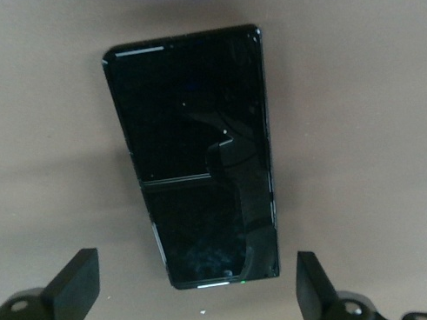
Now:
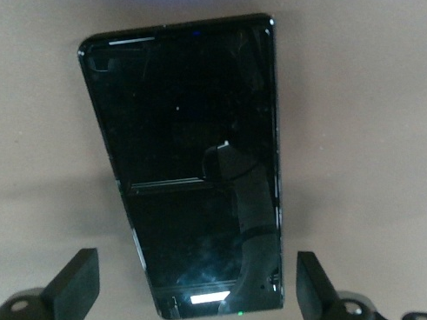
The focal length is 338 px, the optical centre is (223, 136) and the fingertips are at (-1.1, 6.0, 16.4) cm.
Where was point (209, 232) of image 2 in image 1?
[213, 210]
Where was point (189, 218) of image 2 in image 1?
[195, 194]
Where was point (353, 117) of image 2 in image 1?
[332, 107]
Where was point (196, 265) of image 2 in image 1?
[202, 239]
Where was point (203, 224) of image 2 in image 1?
[208, 203]
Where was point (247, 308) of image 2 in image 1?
[249, 278]
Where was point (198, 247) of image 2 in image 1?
[204, 223]
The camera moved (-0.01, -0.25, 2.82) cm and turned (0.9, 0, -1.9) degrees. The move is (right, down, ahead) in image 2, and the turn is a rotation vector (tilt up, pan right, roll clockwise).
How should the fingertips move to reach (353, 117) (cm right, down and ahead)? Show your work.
Same point in image 1: (332, 107)
Lens distortion: small
Corrected for the turn = (332, 107) rotated by (-0.9, 0, 1.9) degrees = (333, 116)
Parallax in x = 333 - 353 = -20 px
Pixels from centre = 333 - 223 = 110 px
Depth = (focal length * move right - pixels from centre * move ahead) / parallax = (338 * (-0.01) - 110 * 2.82) / (-20) = (-3.38 - 310.2) / (-20) = -313.58 / (-20) = 15.7 cm
Right of the camera = (x - centre x) * depth / focal length = (353 - 223) * 15.7 / 338 = 6.0 cm
Down from the camera = (y - centre y) * depth / focal length = (117 - 136) * 15.7 / 338 = -0.9 cm
From the fingertips = (right, down, depth) - fingertips = (6.0, -0.9, 15.7) - (-1.1, 6.0, 16.4) = (7.1, -6.9, -0.7) cm
Between the fingers? no
